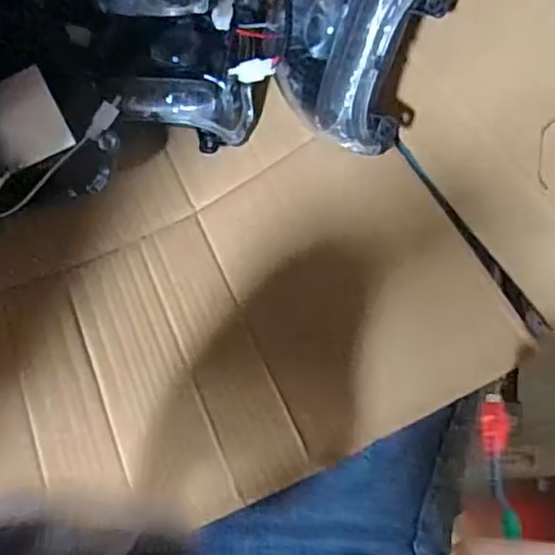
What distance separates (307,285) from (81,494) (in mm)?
203

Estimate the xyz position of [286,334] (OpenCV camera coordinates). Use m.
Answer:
(0.005, 0.039, 0.437)

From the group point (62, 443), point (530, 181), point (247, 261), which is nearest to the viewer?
point (530, 181)

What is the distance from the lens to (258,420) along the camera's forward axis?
421 millimetres

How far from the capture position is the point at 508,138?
38.5cm

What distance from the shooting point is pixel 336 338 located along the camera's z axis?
42.3 cm

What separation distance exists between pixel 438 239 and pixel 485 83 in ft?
0.316

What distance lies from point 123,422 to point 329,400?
0.140m

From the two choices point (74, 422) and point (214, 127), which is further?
point (214, 127)

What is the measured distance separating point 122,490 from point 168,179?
0.787 ft

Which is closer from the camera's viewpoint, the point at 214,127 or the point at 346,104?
the point at 346,104

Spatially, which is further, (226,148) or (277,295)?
(226,148)

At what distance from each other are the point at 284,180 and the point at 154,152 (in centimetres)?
11.7

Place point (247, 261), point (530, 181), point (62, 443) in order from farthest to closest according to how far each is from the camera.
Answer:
point (247, 261) → point (62, 443) → point (530, 181)

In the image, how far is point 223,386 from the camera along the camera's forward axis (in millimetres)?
433

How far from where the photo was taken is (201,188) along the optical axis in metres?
0.498

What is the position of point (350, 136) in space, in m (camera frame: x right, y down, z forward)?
(0.047, -0.092, 0.418)

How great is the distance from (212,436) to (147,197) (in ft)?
0.652

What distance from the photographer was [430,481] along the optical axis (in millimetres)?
414

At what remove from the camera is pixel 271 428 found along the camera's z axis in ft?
1.368

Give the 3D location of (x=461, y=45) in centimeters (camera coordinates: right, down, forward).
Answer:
(11.1, -14.0, 39.3)

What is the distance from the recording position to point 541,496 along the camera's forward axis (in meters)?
0.687

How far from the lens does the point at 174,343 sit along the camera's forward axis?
0.452 meters
